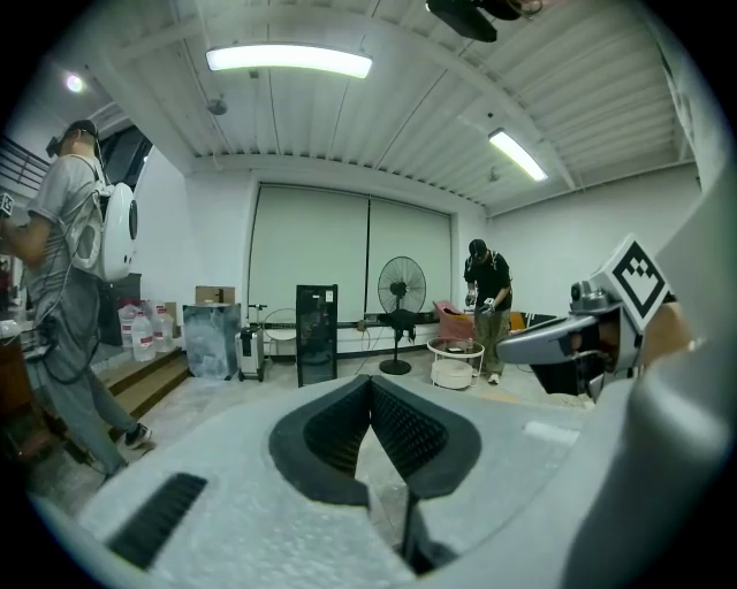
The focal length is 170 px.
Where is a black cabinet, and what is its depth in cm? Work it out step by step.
Pixel: (317, 333)
Opposite edges: (296, 335), (336, 335)
Size in pixels = 336 - 296 = 40 px
True size ≈ 38.9 cm
Distance = focal length * true size / size in pixels = 170 * 38.9 / 40 = 165.3 cm
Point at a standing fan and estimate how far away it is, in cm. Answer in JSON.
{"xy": [401, 290], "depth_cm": 223.9}
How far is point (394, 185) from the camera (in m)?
2.726
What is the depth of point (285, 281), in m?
2.439
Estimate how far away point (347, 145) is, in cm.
204.3
